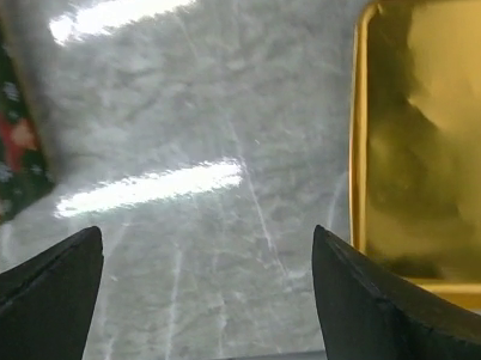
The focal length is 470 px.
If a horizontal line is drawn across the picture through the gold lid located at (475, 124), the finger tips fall below it.
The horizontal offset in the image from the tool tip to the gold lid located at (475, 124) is 14.0 cm right.
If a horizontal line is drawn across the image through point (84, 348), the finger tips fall above it.
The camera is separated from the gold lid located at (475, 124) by 24.9 cm.
